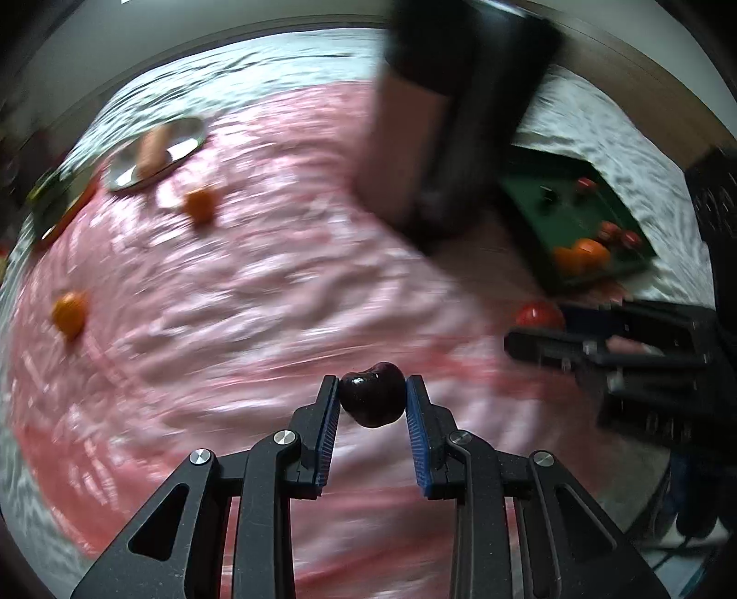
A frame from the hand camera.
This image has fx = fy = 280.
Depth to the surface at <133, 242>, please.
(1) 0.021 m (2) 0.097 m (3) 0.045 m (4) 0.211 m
(4)
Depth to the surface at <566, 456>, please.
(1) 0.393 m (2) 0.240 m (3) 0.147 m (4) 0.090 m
(3)
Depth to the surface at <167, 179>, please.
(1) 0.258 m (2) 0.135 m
(1)
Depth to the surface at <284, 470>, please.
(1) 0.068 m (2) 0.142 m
(1)
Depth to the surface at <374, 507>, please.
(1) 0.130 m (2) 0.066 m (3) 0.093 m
(1)
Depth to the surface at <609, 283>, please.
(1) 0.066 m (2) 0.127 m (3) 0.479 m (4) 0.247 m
(4)
